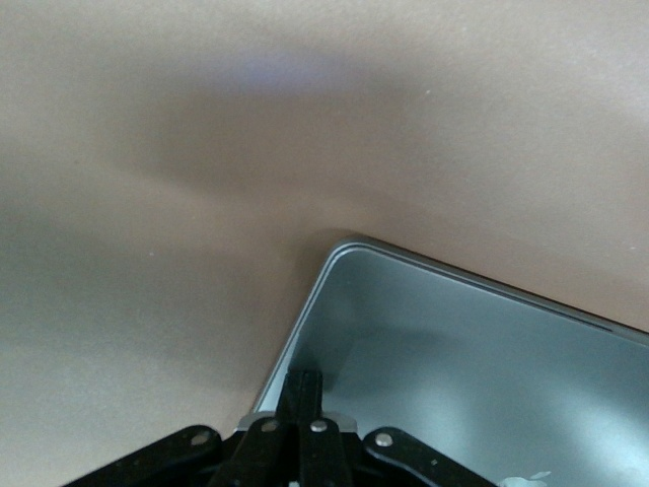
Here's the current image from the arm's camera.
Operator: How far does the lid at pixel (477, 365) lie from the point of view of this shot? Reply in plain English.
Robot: I'd estimate 17.2 centimetres.
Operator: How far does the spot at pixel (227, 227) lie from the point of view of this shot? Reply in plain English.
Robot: I'd estimate 13.0 centimetres.
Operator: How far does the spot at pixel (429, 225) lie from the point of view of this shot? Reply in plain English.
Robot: I'd estimate 13.6 centimetres.
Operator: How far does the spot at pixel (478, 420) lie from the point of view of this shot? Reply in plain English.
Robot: I'd estimate 19.3 centimetres.
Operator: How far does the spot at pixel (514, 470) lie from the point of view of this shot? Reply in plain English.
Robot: I'd estimate 22.0 centimetres.
